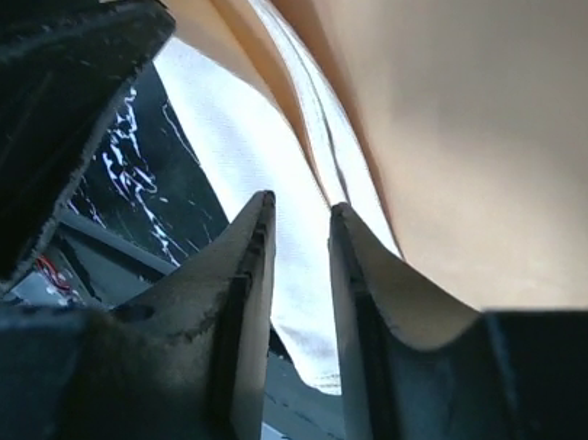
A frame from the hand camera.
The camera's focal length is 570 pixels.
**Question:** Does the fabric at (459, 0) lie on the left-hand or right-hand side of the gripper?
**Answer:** right

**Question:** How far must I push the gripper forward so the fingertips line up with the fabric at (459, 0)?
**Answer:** 2.9 centimetres

